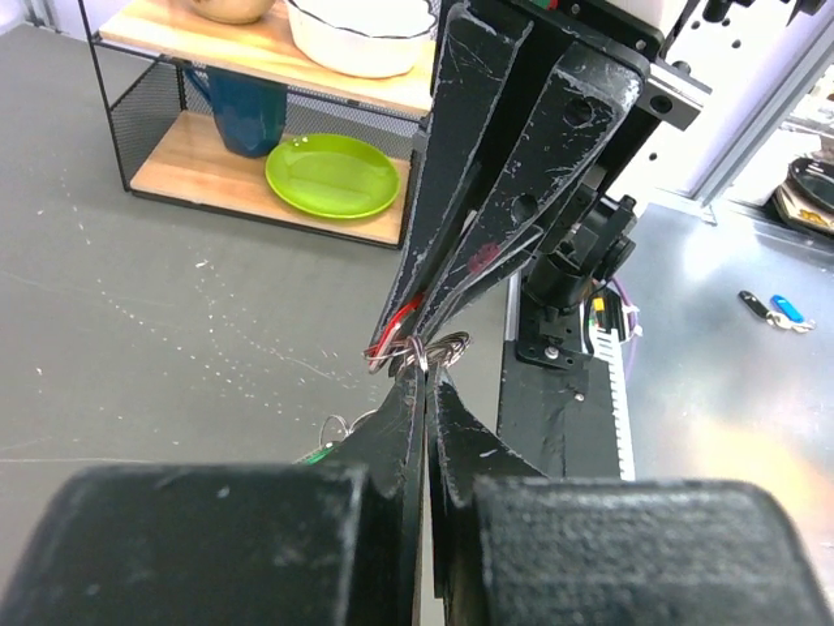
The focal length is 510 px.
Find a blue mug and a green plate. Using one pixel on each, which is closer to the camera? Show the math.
Blue mug: at (248, 103), depth ≈ 53.3 cm
Green plate: at (334, 176), depth ≈ 59.2 cm
Comparison: 53.3 < 59.2
Closer to the camera: blue mug
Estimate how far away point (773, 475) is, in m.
0.489
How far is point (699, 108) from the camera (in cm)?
13.3
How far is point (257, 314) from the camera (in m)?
0.475
